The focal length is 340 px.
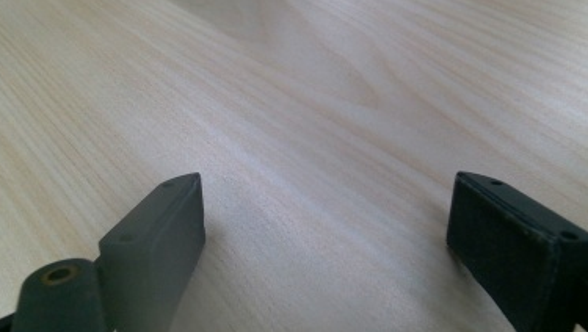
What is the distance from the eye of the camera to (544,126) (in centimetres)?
12.6

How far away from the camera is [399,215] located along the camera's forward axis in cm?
11.0

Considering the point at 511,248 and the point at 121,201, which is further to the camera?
the point at 121,201

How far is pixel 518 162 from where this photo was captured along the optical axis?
11.9cm

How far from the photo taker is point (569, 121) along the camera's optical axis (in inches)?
4.98

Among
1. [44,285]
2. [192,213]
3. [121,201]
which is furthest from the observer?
[121,201]

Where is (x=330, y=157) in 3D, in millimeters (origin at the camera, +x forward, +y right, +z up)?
(120, 13, 3)

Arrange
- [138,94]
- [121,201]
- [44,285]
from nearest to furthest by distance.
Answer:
[44,285] → [121,201] → [138,94]

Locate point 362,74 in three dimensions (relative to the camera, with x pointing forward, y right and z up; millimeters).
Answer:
(138, 28, 37)

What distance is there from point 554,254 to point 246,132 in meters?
0.096

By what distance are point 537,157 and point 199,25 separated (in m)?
0.146

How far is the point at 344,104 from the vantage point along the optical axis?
13.1cm

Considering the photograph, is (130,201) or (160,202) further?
(130,201)

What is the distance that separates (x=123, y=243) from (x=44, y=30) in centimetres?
14.6

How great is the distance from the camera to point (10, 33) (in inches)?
6.06

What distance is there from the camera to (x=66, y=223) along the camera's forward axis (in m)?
0.110

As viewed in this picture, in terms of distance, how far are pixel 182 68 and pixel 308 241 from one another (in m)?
0.089

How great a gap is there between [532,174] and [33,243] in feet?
0.547

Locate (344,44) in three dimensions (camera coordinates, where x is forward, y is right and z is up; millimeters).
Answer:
(146, 22, 52)

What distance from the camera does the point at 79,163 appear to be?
0.396 ft

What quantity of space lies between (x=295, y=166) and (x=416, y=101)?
5.5 cm

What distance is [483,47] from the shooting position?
0.474ft

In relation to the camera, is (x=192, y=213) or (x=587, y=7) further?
(x=587, y=7)
